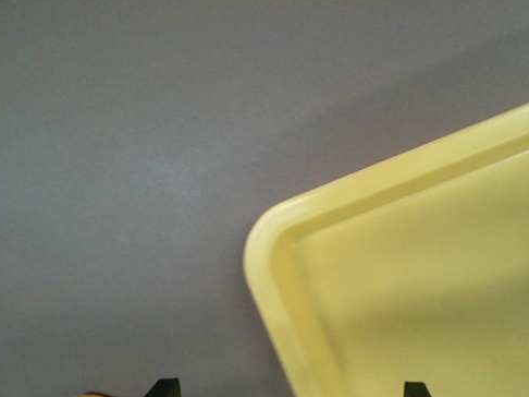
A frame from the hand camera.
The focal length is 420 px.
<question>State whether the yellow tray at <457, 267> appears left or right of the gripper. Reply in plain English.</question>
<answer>To reach the yellow tray at <457, 267>, the hand has to go right.</answer>
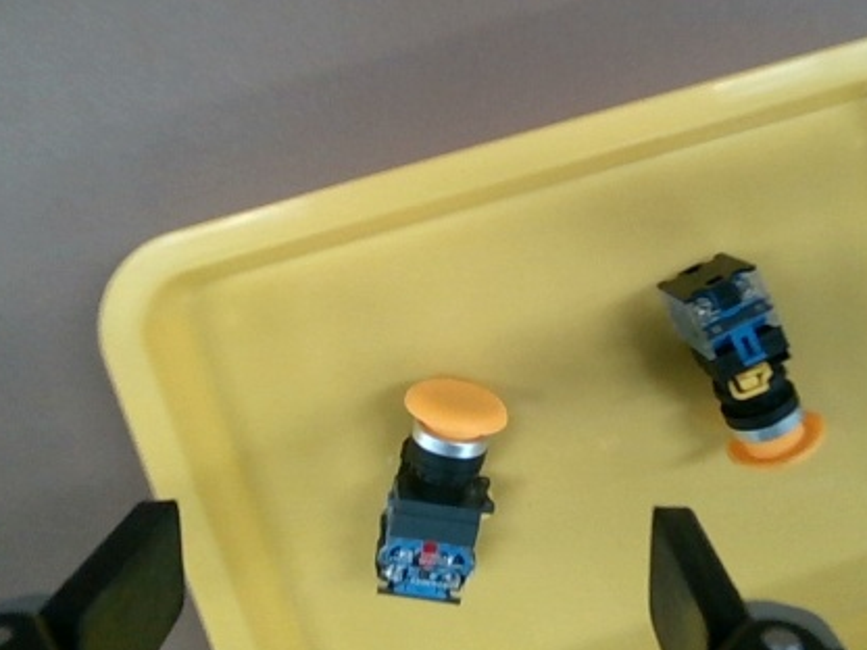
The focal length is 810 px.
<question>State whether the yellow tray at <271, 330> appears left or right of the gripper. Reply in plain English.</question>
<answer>To reach the yellow tray at <271, 330>, the hand has to go left.</answer>
